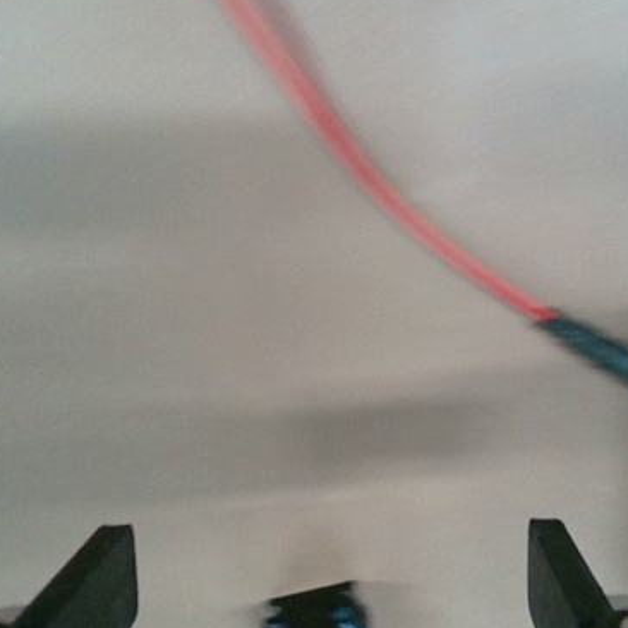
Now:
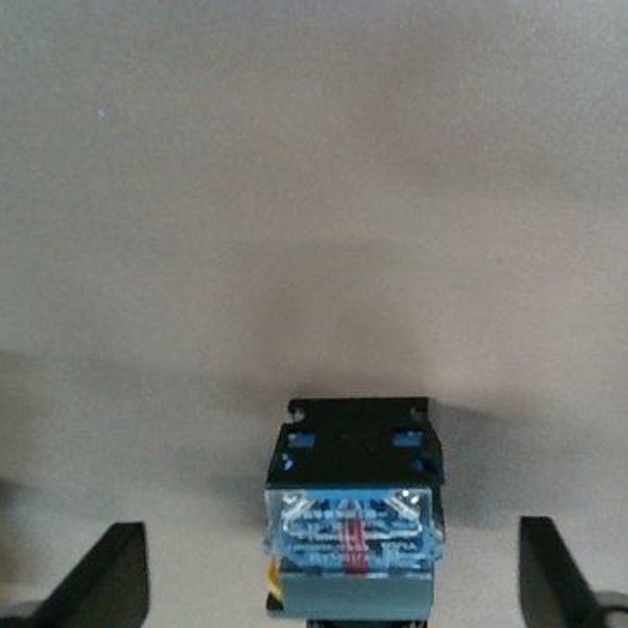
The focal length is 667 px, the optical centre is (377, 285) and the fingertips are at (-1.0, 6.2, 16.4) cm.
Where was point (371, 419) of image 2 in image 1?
[319, 604]
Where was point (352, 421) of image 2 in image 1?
[308, 608]
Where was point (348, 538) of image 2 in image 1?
out of view
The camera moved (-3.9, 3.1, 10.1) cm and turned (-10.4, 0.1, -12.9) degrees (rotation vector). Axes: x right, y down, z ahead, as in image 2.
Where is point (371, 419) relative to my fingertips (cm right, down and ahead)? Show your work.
In image 1: (319, 604)
Lens distortion: small
Without the rotation = (319, 604) rotated by (10.4, -0.1, 12.9) degrees = (269, 447)
Parallax in x = 269 - 371 = -102 px
Pixels from centre = 269 - 377 = -108 px
Depth = (focal length * move right - pixels from centre * move ahead) / parallax = (667 * (-3.9) - (-108) * 10.1) / (-102) = (-2601.3 - (-1090.8)) / (-102) = -1510.5 / (-102) = 14.8 cm
Right of the camera = (x - centre x) * depth / focal length = (371 - 377) * 14.8 / 667 = -0.1 cm
Down from the camera = (y - centre y) * depth / focal length = (419 - 285) * 14.8 / 667 = 3.0 cm
From the fingertips = (right, down, depth) - fingertips = (-0.1, 3.0, 14.8) - (-1.0, 6.2, 16.4) = (0.9, -3.2, -1.6) cm
Is that point where the fingertips would close? no
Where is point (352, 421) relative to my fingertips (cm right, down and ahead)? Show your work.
In image 1: (308, 608)
Lens distortion: small
Without the rotation = (308, 608) rotated by (10.4, -0.1, 12.9) degrees = (258, 449)
Parallax in x = 258 - 352 = -94 px
Pixels from centre = 258 - 377 = -119 px
Depth = (focal length * move right - pixels from centre * move ahead) / parallax = (667 * (-3.9) - (-119) * 10.1) / (-94) = (-2601.3 - (-1201.9)) / (-94) = -1399.4 / (-94) = 14.9 cm
Right of the camera = (x - centre x) * depth / focal length = (352 - 377) * 14.9 / 667 = -0.6 cm
Down from the camera = (y - centre y) * depth / focal length = (421 - 285) * 14.9 / 667 = 3.0 cm
From the fingertips = (right, down, depth) - fingertips = (-0.6, 3.0, 14.9) - (-1.0, 6.2, 16.4) = (0.4, -3.2, -1.5) cm
Is that point where the fingertips would close? no
